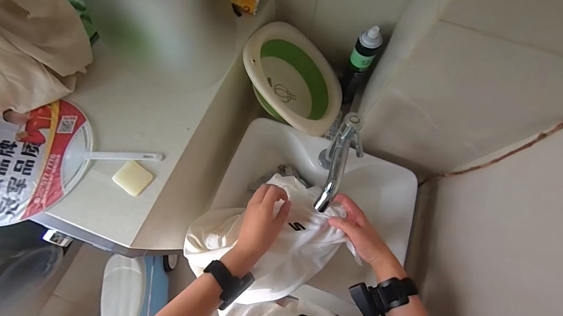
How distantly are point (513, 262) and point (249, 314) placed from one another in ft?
1.653

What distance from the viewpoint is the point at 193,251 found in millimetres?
454

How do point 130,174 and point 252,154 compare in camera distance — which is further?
point 252,154

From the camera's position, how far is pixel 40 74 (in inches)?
15.30

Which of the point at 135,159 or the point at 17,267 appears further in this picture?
the point at 17,267

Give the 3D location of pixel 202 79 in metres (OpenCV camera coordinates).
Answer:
(-0.151, -0.151, 0.470)

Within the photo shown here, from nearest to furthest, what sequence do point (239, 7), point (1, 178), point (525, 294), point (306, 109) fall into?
point (525, 294)
point (1, 178)
point (239, 7)
point (306, 109)

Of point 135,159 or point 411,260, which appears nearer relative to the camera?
point 135,159

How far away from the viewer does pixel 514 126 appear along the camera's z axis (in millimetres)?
378

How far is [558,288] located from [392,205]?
0.278 metres

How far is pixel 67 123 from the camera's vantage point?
421 mm

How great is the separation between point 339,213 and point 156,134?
35.0 centimetres

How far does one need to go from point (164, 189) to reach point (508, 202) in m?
0.527

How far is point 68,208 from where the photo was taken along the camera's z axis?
1.235ft

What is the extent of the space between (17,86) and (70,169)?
15.0cm

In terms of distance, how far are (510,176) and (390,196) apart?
0.705 ft

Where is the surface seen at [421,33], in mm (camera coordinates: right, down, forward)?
(266, -236, 467)

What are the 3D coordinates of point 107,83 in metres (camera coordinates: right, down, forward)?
(-0.327, -0.141, 0.461)

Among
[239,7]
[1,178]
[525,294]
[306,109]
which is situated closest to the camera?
[525,294]

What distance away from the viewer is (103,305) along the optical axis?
863mm

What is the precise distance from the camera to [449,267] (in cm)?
43.2

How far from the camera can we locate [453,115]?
460mm

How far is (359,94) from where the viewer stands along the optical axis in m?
0.658
